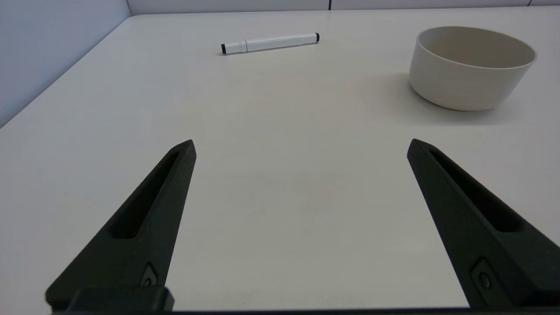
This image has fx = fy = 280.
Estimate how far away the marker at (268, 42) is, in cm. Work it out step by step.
Real size ~ 15.2 cm
Edges: (222, 49), (319, 36)
Size in the image = sqrt((319 - 222)**2 + (49 - 36)**2) = 98 px
Distance = focal length * real size / size in the image = 280 * 15.2 / 98 = 43.4 cm
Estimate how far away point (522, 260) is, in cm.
6.4
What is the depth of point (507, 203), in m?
0.215
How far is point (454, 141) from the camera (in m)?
0.269
